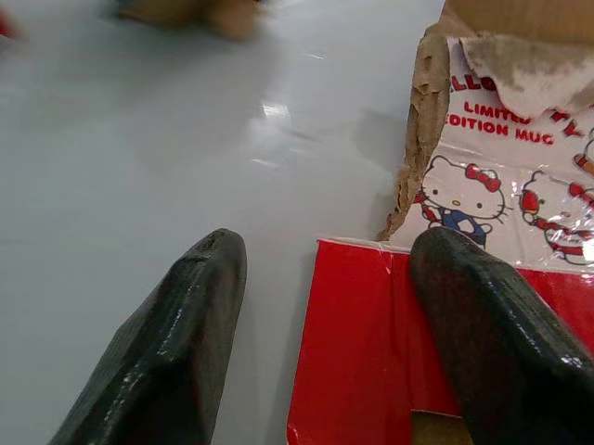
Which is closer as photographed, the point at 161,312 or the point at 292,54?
the point at 161,312

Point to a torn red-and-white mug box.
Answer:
[482, 241]

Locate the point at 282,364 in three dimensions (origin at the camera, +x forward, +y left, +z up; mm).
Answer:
(95, 3, -37)

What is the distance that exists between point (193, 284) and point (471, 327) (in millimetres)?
53

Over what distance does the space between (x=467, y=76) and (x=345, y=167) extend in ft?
0.201

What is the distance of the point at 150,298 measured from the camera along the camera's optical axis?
6.6 centimetres

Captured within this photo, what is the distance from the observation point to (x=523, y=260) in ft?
0.371

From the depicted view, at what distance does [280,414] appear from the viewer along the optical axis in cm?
8.9

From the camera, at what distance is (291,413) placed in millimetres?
85

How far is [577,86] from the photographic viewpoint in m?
0.141

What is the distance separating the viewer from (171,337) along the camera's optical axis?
0.198ft

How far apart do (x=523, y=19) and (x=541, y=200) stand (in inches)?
2.79

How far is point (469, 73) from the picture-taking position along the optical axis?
143 mm

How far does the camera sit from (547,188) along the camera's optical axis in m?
0.132

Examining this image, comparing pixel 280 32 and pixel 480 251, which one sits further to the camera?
pixel 280 32

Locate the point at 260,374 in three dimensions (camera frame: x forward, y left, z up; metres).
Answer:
(0.094, 0.008, -0.039)

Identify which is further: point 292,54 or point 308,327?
point 292,54

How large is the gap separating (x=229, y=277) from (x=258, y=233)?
0.029 meters
